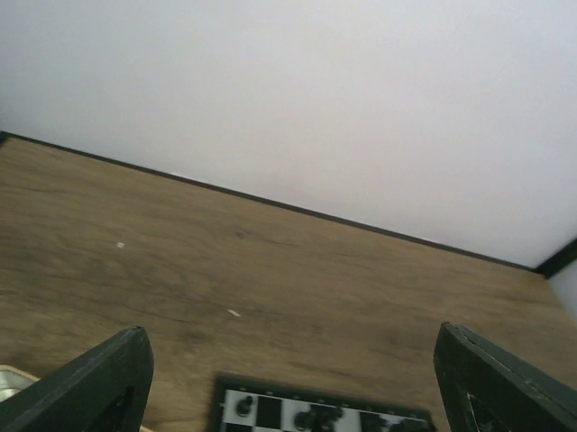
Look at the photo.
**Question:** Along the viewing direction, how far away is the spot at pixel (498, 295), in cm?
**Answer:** ~71.3cm

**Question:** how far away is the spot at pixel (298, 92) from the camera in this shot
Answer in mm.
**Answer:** ~545mm

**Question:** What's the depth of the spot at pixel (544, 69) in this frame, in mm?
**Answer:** ~536mm

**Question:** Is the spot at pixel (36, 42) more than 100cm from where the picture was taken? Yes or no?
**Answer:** no

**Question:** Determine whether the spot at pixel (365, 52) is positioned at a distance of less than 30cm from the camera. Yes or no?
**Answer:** no

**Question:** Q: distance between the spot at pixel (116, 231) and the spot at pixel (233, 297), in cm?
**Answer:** ~19.0cm

